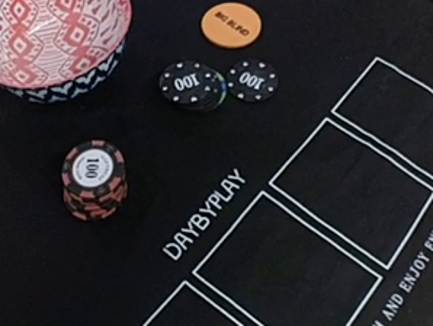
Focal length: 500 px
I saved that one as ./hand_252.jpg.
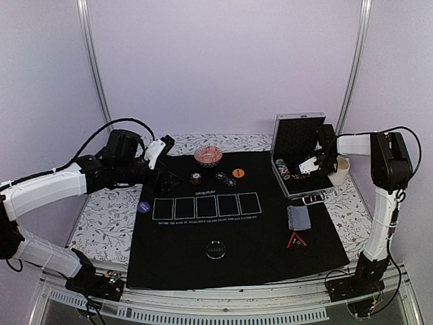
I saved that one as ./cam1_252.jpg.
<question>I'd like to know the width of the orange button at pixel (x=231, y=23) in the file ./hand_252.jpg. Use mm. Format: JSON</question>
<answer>{"estimate_mm": 48}</answer>
